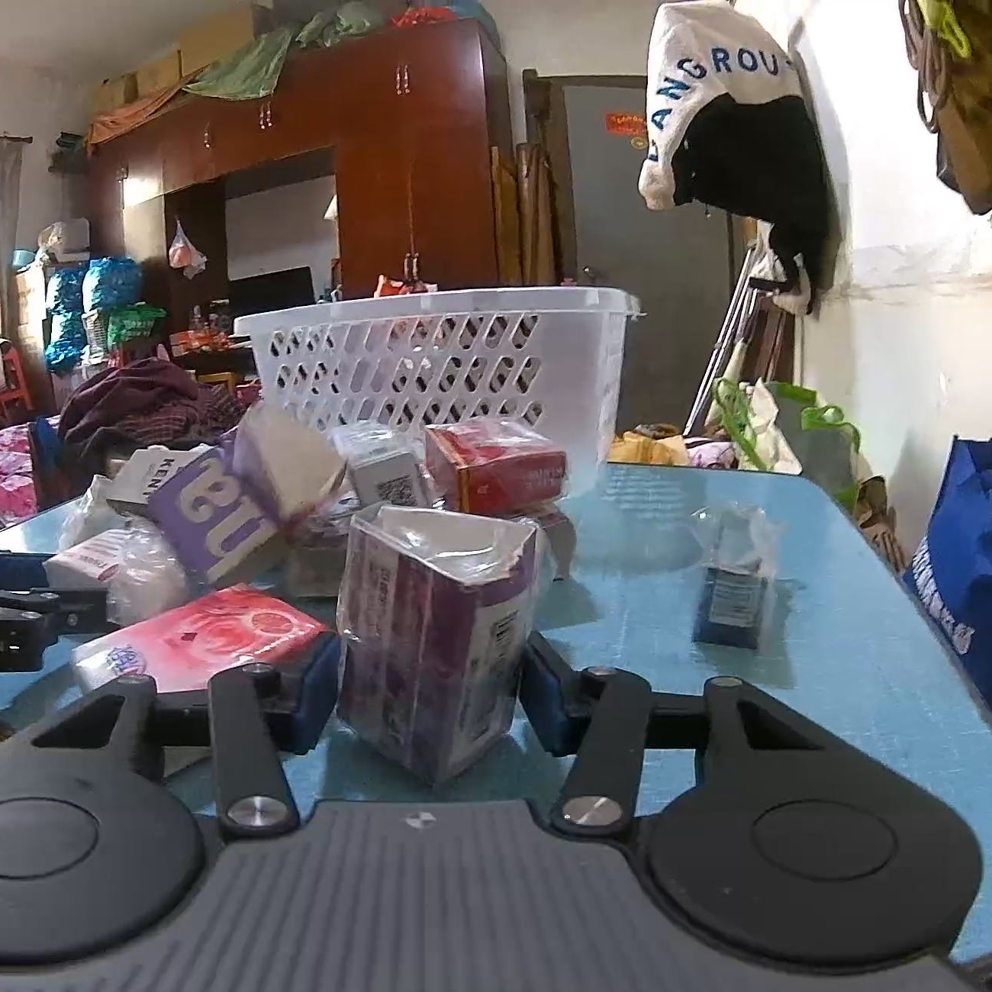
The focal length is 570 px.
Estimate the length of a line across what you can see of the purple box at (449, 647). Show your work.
Physical span ~ 4.1 cm
Edge pixels: (339, 631), (519, 658)
Apparent span = sqrt((519 - 339)**2 + (658 - 631)**2) = 182 px
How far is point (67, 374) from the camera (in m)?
2.865
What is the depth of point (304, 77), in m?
2.235
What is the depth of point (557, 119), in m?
2.325
